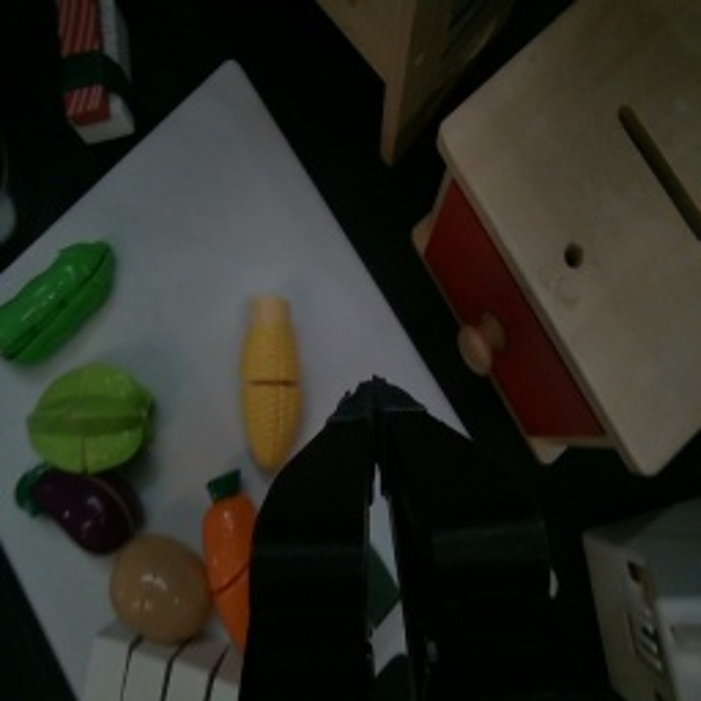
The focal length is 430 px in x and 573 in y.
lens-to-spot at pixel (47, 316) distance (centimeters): 27.4
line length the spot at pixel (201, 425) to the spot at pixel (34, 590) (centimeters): 13.3
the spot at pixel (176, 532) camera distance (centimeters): 28.4
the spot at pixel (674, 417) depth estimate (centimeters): 18.7
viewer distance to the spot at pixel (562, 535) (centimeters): 28.8
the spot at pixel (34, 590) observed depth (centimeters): 28.0
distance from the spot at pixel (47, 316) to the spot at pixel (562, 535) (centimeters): 35.6
